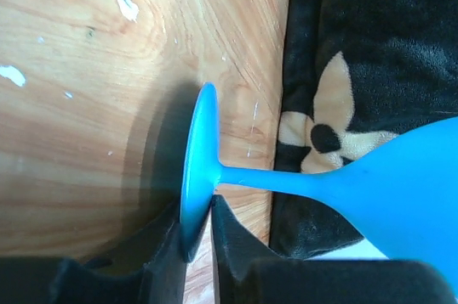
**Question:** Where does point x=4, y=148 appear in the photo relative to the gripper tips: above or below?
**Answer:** above

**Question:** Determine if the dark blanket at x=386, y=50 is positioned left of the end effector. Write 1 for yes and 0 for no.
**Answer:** 0

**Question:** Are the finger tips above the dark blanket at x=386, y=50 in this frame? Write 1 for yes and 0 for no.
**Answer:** 0

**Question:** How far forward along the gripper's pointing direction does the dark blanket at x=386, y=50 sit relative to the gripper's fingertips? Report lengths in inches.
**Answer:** 5.3 in

